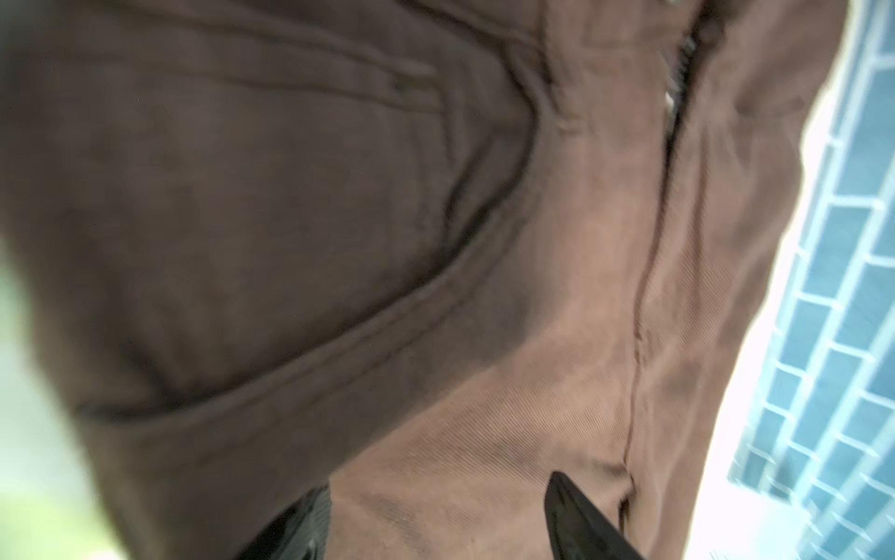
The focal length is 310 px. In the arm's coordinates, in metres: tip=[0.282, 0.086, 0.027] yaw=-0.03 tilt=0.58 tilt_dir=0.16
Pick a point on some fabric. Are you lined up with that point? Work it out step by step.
Fabric: pixel (380, 259)
Spot straight below the gripper: (398, 435)
Error right in the picture ≈ -0.004 m
Error up in the picture ≈ 0.060 m
Picture right, in the arm's axes = (cos(yaw), sin(yaw)) = (cos(-0.03), sin(-0.03)) = (1.000, -0.030)
Picture up, in the arm's axes = (-sin(yaw), cos(yaw)) = (0.030, 1.000)
Move = error right * picture right + error up * picture up = -0.004 * (1.000, -0.030) + 0.060 * (0.030, 1.000) = (-0.002, 0.060) m
Goal = tip + move = (0.282, 0.086) + (-0.002, 0.060) = (0.280, 0.146) m
Distance to move = sqrt((-0.002)^2 + 0.060^2) = 0.060 m
Lined up (within 0.02 m)? 0.060 >= 0.02, so no
